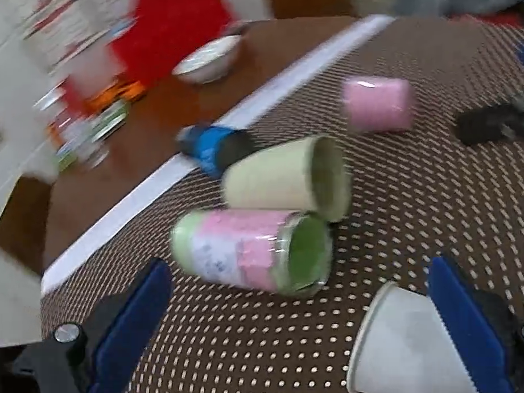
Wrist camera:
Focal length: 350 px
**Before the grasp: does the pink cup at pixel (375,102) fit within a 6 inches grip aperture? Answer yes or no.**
Yes.

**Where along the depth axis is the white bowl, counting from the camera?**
30.2 inches.

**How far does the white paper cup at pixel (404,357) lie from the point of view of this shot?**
6.4 inches.

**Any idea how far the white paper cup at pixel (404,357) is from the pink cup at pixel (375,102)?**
10.7 inches.

